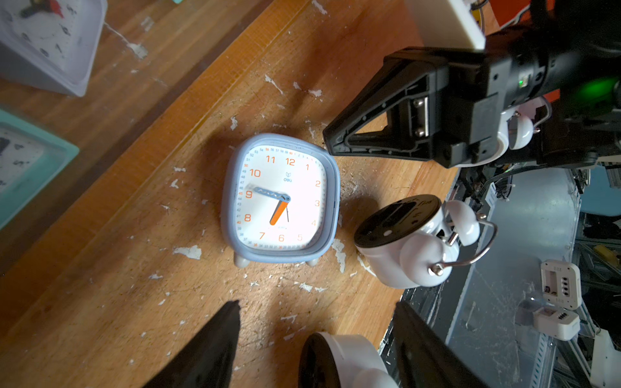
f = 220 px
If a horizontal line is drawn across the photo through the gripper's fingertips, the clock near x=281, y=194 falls above it.
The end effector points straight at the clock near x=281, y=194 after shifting 2.4 centimeters to the left and 1.0 centimeters up.
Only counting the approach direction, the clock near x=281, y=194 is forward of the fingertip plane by 8.2 centimeters.
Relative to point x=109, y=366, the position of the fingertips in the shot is higher.
